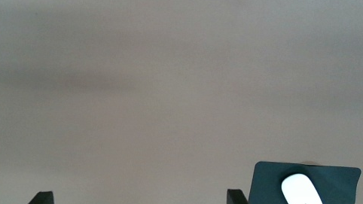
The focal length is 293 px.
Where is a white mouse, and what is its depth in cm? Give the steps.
Pixel: (301, 195)
Opposite edges: (288, 203), (315, 189)
Span in pixels = sqrt((315 - 288)**2 + (203 - 189)**2) = 30 px
Actual span ~ 5.7 cm
Depth = focal length * actual span / span in pixels = 293 * 5.7 / 30 = 55.7 cm
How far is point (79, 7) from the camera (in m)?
0.460
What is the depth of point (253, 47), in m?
0.477
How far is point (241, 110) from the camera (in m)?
0.514
